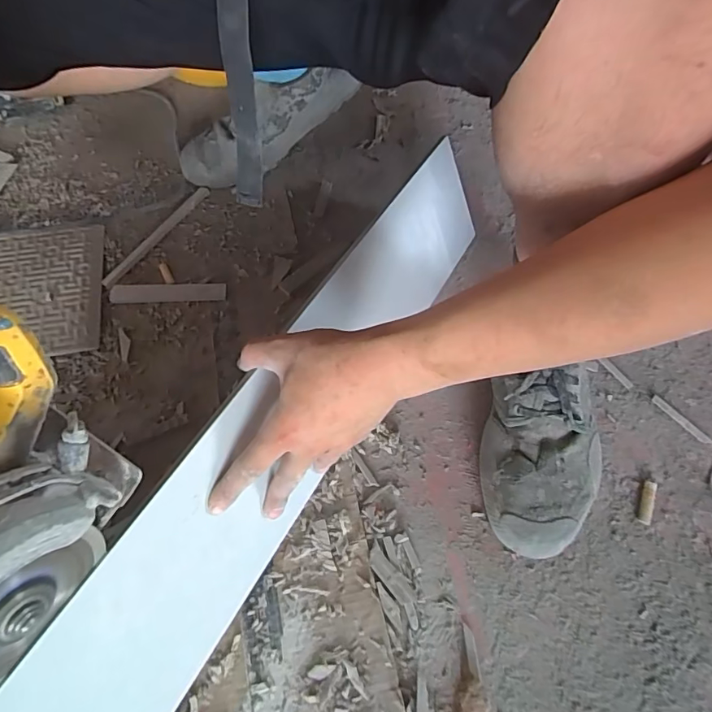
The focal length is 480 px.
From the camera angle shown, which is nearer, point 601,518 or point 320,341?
point 320,341

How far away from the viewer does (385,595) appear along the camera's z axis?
38.8 cm

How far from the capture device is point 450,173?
0.523 metres

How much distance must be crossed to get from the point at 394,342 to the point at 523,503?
20.3cm

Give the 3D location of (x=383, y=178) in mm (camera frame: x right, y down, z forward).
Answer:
(37, -238, 637)

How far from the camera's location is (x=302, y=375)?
31.1 cm

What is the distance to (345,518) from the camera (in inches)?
16.20

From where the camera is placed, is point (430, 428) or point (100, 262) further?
point (100, 262)

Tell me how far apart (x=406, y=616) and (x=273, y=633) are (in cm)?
10.7

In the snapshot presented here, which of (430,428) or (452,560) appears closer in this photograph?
(452,560)

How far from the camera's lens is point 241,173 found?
0.425 metres

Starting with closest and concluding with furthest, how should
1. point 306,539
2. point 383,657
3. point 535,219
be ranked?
point 535,219 < point 383,657 < point 306,539

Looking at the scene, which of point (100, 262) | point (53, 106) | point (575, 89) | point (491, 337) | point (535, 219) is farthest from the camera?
point (53, 106)

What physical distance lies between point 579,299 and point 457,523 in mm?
264

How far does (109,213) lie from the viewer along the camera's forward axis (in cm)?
59.1

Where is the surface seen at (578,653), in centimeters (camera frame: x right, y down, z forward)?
(17.5, 23.4, 37.4)

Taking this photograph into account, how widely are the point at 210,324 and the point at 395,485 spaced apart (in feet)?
0.851

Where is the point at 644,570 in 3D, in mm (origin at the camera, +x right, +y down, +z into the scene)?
(243, 181, 401)

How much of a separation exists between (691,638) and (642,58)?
0.424 meters

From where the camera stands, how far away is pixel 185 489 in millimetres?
323

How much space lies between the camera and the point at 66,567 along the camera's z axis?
269 millimetres

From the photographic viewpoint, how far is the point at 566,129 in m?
0.216

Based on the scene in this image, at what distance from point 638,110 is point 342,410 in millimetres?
217
